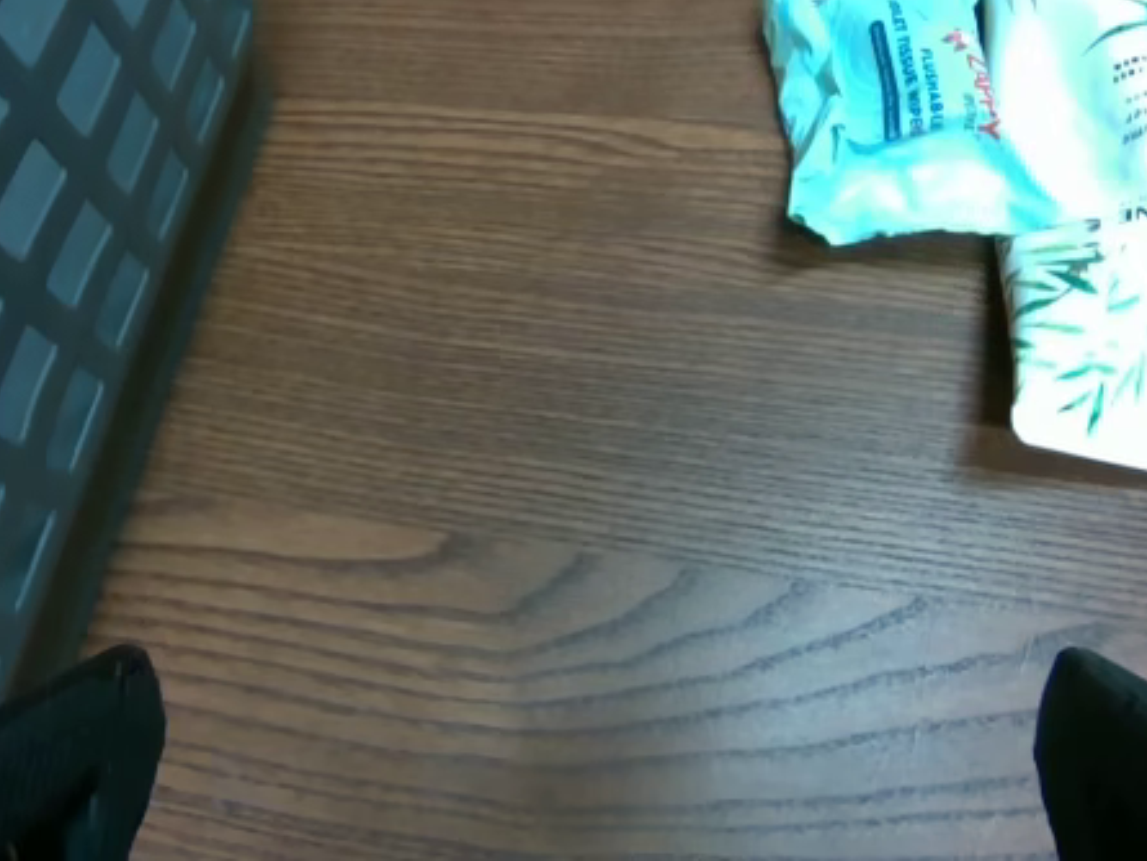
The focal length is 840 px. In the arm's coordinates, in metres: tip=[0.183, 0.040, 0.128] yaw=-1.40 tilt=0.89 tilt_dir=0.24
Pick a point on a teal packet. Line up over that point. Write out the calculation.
Teal packet: at (906, 161)
Spot straight below the gripper: (623, 745)
Gap right in the picture ≈ 0.088 m
Gap up in the picture ≈ 0.162 m
Picture right, in the arm's axes = (cos(yaw), sin(yaw)) = (cos(-1.40), sin(-1.40)) = (0.170, -0.985)
Picture up, in the arm's axes = (-sin(yaw), cos(yaw)) = (0.985, 0.170)
Move = gap right * picture right + gap up * picture up = 0.088 * (0.170, -0.985) + 0.162 * (0.985, 0.170) = (0.175, -0.059) m
Target = tip + move = (0.183, 0.040) + (0.175, -0.059) = (0.358, -0.019) m
Distance to move = sqrt(0.175^2 + (-0.059)^2) = 0.185 m
Lined up to begin with (within 0.02 m)? 0.185 >= 0.02, so no
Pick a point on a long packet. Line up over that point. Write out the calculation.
Long packet: at (1112, 290)
Spot straight below the gripper: (623, 745)
Gap right in the picture ≈ 0.135 m
Gap up in the picture ≈ 0.114 m
Picture right, in the arm's axes = (cos(yaw), sin(yaw)) = (cos(-1.40), sin(-1.40)) = (0.170, -0.985)
Picture up, in the arm's axes = (-sin(yaw), cos(yaw)) = (0.985, 0.170)
Move = gap right * picture right + gap up * picture up = 0.135 * (0.170, -0.985) + 0.114 * (0.985, 0.170) = (0.135, -0.114) m
Target = tip + move = (0.183, 0.040) + (0.135, -0.114) = (0.318, -0.074) m
Distance to move = sqrt(0.135^2 + (-0.114)^2) = 0.177 m
Lined up to begin with (within 0.02 m)? 0.177 >= 0.02, so no
